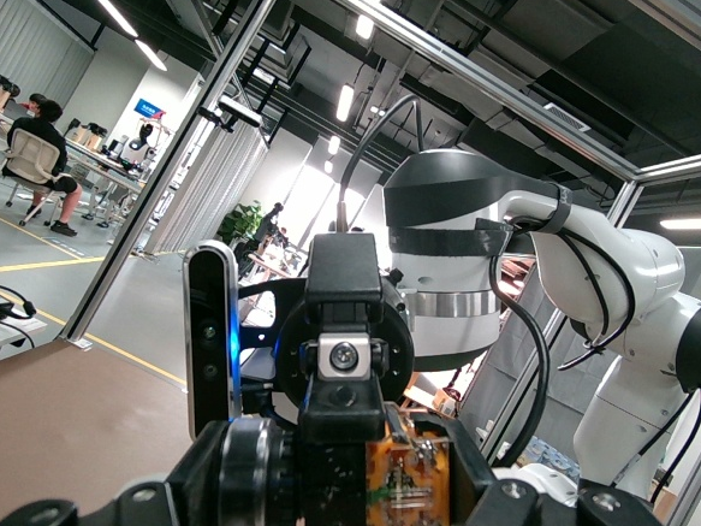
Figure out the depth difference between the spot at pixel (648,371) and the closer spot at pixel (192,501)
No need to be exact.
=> 45 centimeters.
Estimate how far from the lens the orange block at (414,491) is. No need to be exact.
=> 13 centimeters.
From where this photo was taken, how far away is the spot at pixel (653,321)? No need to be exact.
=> 53 centimeters.
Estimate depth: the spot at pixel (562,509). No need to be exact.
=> 11 centimeters.
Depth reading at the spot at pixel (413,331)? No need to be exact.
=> 37 centimeters.
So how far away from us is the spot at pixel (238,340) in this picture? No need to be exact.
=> 18 centimeters.
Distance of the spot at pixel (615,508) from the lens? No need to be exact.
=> 10 centimeters.
